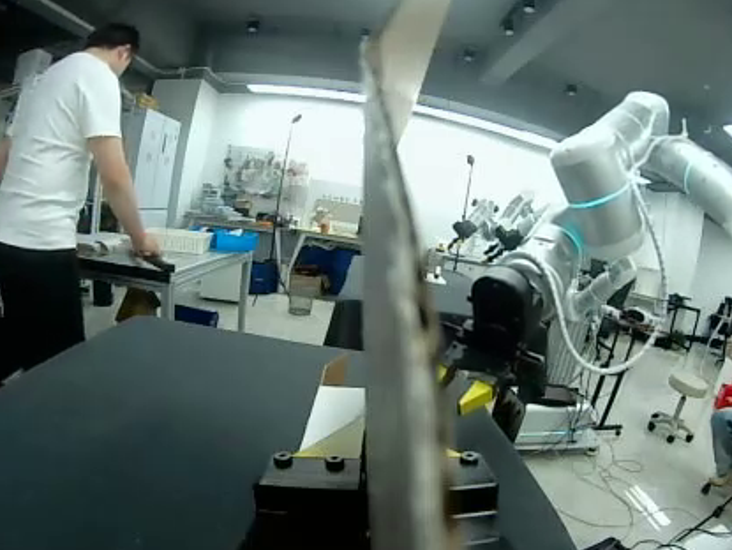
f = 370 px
Q: Of the two, the point at <565, 6> and the point at <140, 478>, which is closest to the camera?
A: point at <140, 478>
Q: Estimate the distance from the camera to the point at <501, 104>. (Unit: m)
A: 4.01
Q: Looking at this photo, what's the depth of the point at <526, 141>? (Unit: m)
A: 4.63
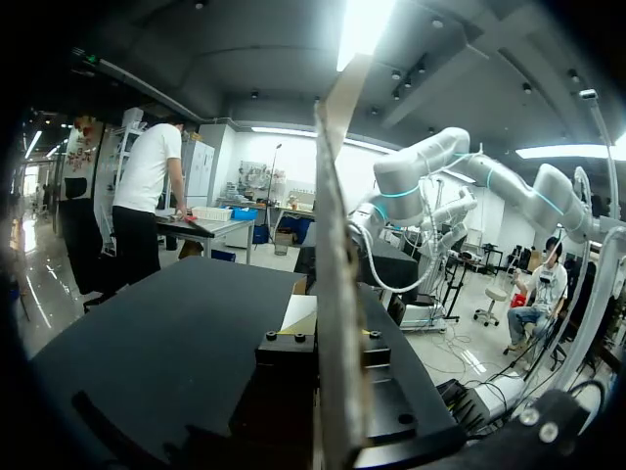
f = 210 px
Q: Of the two, the point at <487, 338> and the point at <301, 93>, which is closest to the camera?
A: point at <487, 338>
Q: Estimate the distance from the camera to the point at <401, 162>. (Unit: m)
A: 0.42
Q: Looking at this photo, what's the depth of the point at <164, 296>? (Unit: m)
A: 0.38
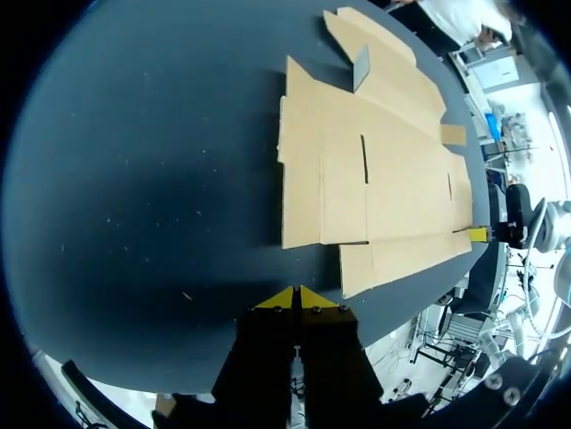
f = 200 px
Q: Of the two, the point at <438, 132> and the point at <363, 210>, which is closest to the camera?
A: point at <363, 210>
Q: Estimate the distance from the camera to the point at <155, 258>. (Unit: m)
A: 0.09
Q: Looking at this photo, what's the depth of the point at <273, 222>? (Unit: m)
A: 0.12
